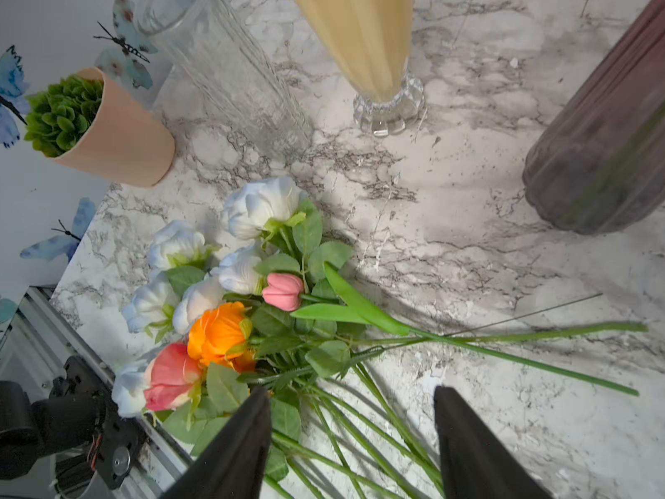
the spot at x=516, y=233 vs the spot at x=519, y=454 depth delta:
3.8 cm
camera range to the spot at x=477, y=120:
31.2 cm
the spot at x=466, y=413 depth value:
7.8 cm
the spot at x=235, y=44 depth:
24.4 cm
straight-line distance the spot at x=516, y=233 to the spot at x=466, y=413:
24.9 cm
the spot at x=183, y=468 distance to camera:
35.0 cm
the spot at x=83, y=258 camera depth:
52.1 cm
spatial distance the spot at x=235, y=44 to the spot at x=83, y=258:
49.0 cm
